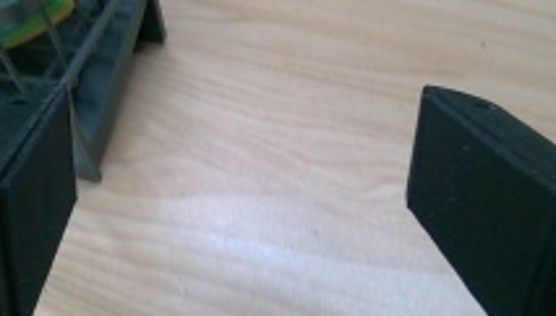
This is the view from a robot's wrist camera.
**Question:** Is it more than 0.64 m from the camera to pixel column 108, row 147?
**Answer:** nope

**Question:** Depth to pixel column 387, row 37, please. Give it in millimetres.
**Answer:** 296

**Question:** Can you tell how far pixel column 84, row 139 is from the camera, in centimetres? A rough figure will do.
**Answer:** 24

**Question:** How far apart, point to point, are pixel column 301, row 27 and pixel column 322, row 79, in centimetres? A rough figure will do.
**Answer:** 4

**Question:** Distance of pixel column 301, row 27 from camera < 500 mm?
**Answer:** yep

